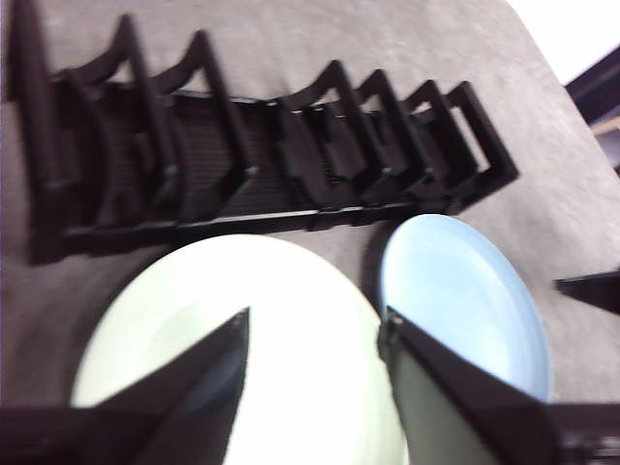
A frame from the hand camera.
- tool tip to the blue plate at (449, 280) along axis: 276 mm.
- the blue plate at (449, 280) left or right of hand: Right.
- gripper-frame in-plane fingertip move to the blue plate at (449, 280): 125 mm right, 120 mm down.
